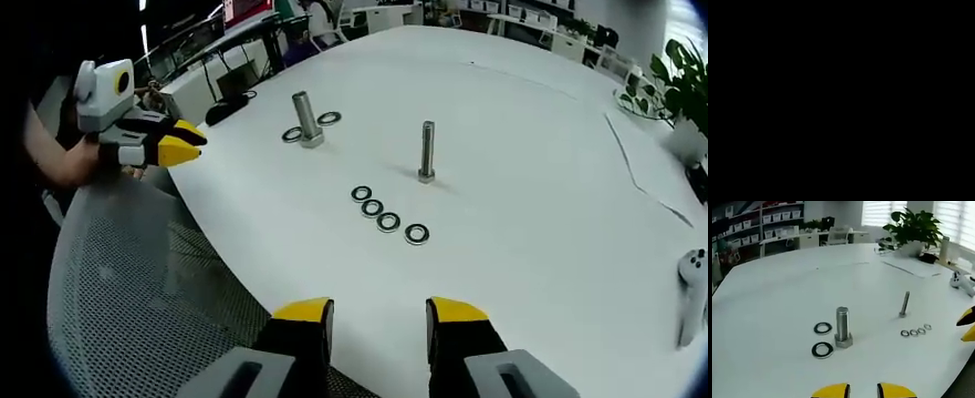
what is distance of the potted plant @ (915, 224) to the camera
The camera is 83.6cm from the potted plant @ (915, 224).
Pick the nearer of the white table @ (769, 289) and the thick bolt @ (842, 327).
The thick bolt, I think.
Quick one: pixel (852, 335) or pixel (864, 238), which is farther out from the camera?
I think pixel (864, 238).
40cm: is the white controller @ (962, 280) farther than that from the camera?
yes
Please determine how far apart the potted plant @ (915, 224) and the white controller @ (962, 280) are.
Just about 56.8cm.
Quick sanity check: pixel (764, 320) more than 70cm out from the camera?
no
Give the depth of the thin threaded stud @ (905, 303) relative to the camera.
30.4cm.
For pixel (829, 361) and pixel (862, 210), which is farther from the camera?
Pixel (862, 210) is more distant.
